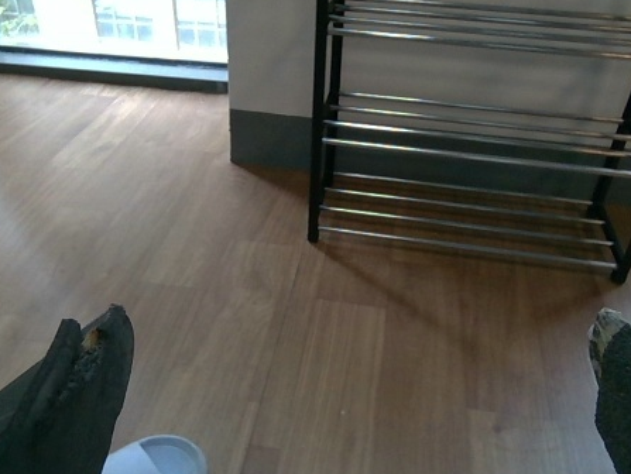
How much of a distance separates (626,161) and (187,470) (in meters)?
0.907

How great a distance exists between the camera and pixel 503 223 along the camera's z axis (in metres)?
1.004

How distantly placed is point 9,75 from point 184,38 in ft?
1.691

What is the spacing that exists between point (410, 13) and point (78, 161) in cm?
73.2

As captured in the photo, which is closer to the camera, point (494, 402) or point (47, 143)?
point (494, 402)

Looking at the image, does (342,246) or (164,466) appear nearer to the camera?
(164,466)

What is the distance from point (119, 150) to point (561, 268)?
0.903 m

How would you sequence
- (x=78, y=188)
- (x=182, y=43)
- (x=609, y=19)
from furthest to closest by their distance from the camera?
1. (x=182, y=43)
2. (x=78, y=188)
3. (x=609, y=19)

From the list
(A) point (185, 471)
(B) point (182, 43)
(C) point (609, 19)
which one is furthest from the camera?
(B) point (182, 43)

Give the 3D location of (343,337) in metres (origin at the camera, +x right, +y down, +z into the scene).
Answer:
(0.038, 0.136, 0.774)

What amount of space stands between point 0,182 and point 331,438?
2.741 ft

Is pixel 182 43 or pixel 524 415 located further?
pixel 182 43

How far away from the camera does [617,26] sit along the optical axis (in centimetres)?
84.5

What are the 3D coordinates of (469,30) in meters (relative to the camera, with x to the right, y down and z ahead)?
(0.231, -0.311, 0.834)

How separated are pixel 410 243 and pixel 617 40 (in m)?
0.445

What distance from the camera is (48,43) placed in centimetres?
173.4

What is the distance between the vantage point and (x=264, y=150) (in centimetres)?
113.9

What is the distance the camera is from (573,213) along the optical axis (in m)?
1.043

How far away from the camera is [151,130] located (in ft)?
4.242

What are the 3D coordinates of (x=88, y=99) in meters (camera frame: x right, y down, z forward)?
(-0.597, -0.362, 1.449)

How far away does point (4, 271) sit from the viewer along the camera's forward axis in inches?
34.24

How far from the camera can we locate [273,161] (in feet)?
3.772

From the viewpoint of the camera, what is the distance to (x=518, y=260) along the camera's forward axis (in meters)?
0.913
